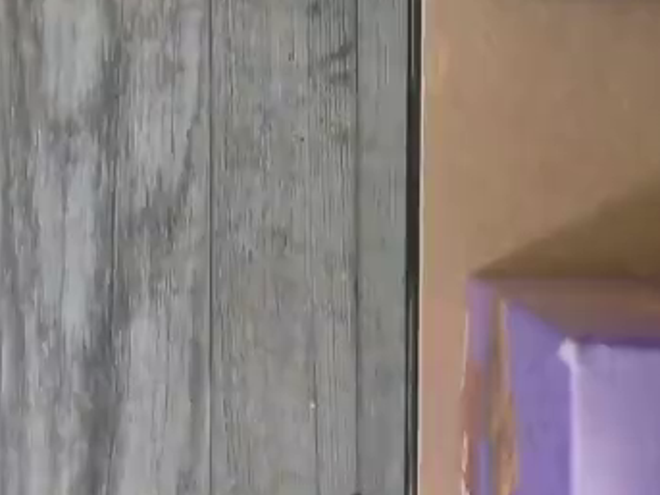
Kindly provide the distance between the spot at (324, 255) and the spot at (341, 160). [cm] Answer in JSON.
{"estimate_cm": 3.1}
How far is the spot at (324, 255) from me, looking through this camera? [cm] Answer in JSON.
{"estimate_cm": 37.8}
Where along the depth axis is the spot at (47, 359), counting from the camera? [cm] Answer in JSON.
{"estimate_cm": 37.6}
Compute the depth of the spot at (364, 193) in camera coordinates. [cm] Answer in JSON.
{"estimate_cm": 37.7}
